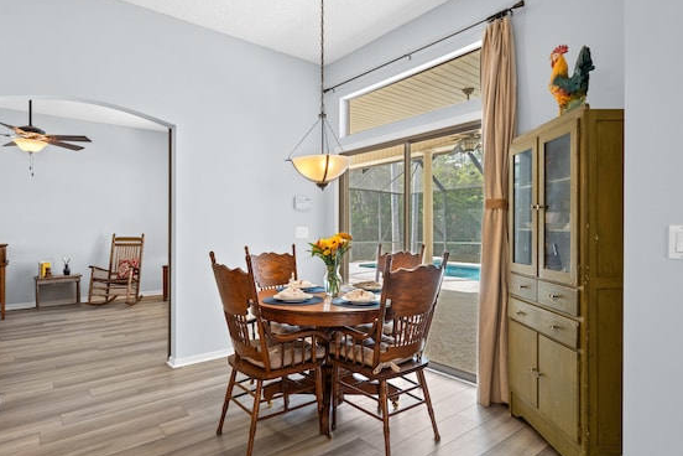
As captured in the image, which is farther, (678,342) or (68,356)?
(68,356)

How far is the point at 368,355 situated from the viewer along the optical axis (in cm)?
229

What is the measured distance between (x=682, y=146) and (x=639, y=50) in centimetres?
41

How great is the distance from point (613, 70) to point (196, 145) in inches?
132

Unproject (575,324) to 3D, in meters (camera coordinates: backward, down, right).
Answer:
(-2.00, 0.48, 1.18)

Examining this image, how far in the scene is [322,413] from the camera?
2.42 meters

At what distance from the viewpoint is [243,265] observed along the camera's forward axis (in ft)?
13.5

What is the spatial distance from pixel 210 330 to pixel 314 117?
8.83 ft

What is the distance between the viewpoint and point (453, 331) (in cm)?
398

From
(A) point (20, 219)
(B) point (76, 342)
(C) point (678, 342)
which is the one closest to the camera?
(C) point (678, 342)

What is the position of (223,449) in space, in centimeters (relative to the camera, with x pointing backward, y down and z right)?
(-223, 127, -68)

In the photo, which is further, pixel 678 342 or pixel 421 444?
pixel 421 444

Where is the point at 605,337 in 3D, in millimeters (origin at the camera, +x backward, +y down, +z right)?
(-1950, 536, 1292)

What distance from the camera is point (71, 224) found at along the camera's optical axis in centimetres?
636

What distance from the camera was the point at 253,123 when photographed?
4.20 m

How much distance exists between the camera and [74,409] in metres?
2.71

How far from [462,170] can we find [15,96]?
11.9 feet

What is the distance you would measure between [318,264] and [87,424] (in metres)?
2.74

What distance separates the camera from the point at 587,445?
6.31 ft

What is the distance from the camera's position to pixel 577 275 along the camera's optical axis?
79.0 inches

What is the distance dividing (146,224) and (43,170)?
174cm

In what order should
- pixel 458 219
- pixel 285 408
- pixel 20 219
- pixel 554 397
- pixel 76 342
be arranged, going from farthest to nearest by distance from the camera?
1. pixel 20 219
2. pixel 76 342
3. pixel 458 219
4. pixel 285 408
5. pixel 554 397

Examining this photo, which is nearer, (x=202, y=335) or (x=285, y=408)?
(x=285, y=408)
